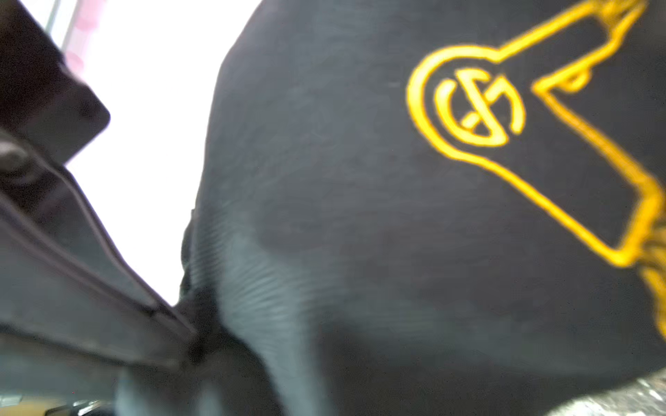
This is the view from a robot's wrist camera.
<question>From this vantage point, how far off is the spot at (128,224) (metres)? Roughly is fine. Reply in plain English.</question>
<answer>It's about 0.52 m away.</answer>
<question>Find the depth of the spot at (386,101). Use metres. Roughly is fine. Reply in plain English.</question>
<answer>0.07 m or so.</answer>
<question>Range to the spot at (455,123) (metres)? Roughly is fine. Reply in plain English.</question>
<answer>About 0.07 m from the camera.</answer>
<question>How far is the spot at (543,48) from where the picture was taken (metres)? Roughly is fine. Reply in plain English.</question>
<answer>Maybe 0.07 m.</answer>
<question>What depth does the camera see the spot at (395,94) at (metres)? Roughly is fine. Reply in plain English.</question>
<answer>Depth: 0.07 m.</answer>
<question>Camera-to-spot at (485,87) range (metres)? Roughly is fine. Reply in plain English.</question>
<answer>The camera is 0.07 m from the spot at (485,87).</answer>
